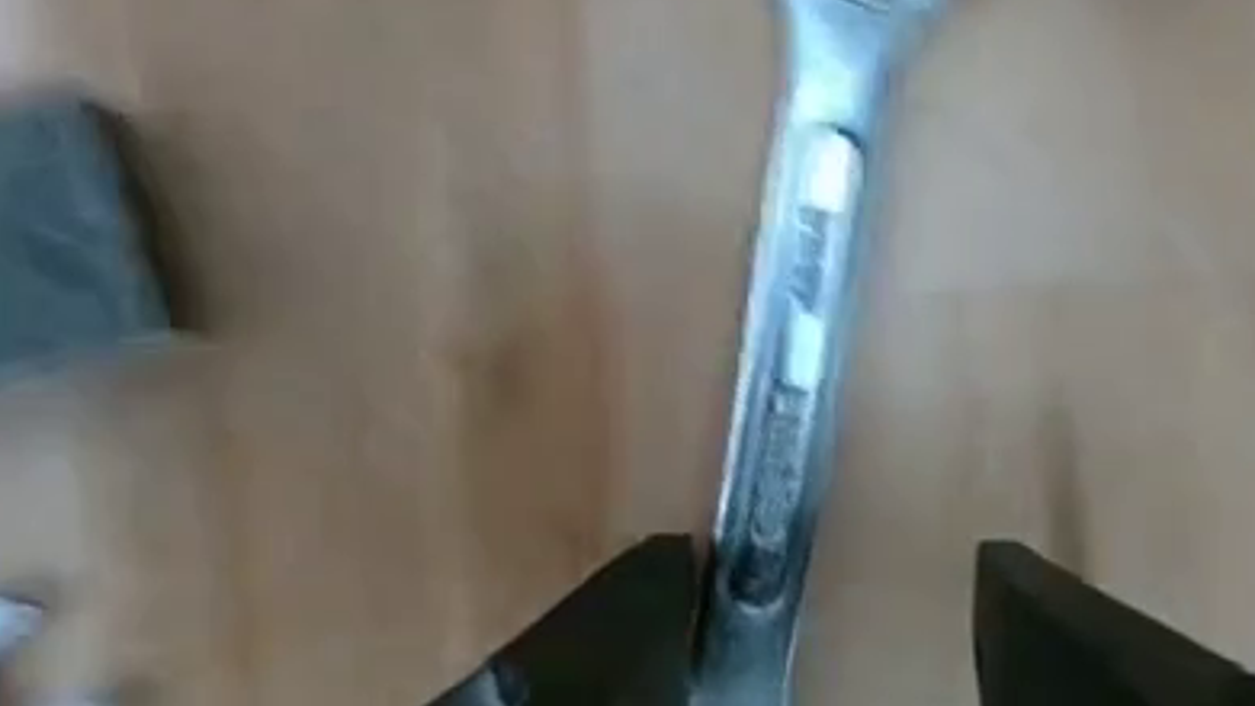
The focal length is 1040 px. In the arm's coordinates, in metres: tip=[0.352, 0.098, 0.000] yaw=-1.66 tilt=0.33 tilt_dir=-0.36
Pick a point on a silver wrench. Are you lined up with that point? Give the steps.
Silver wrench: at (794, 364)
Where the gripper would land: (828, 563)
Gap right in the picture ≈ -0.005 m
Gap up in the picture ≈ 0.023 m
Picture right, in the arm's axes = (cos(yaw), sin(yaw)) = (cos(-1.66), sin(-1.66)) = (-0.089, -0.996)
Picture up, in the arm's axes = (-sin(yaw), cos(yaw)) = (0.996, -0.089)
Move = gap right * picture right + gap up * picture up = -0.005 * (-0.089, -0.996) + 0.023 * (0.996, -0.089) = (0.023, 0.003) m
Goal = tip + move = (0.352, 0.098) + (0.023, 0.003) = (0.375, 0.101) m
Distance to move = sqrt(0.023^2 + 0.003^2) = 0.023 m
Lined up (within 0.02 m)? 0.023 >= 0.02, so no
